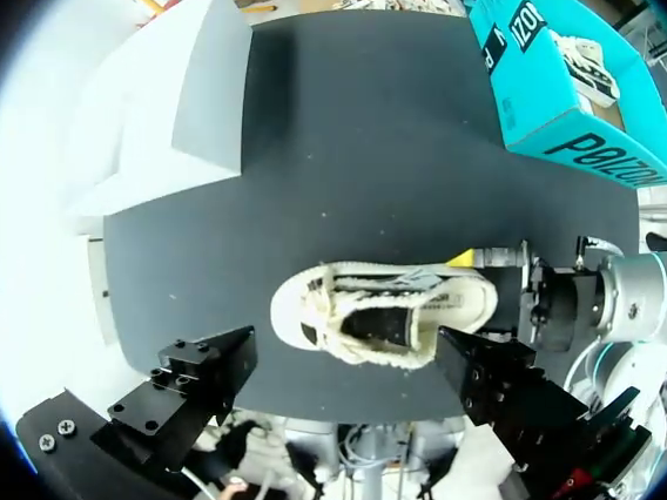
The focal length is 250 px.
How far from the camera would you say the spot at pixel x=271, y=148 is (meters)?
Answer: Roughly 0.306 meters from the viewpoint.
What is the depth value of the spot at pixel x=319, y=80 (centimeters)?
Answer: Depth: 28.9 centimeters.
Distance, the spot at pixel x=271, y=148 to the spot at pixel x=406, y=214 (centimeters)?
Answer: I get 19.6 centimeters.
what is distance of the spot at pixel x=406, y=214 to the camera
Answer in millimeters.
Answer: Roughly 288 millimeters from the viewpoint.
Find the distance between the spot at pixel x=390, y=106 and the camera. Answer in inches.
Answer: About 11.0 inches from the camera.
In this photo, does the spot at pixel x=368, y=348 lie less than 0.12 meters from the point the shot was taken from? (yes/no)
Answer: no
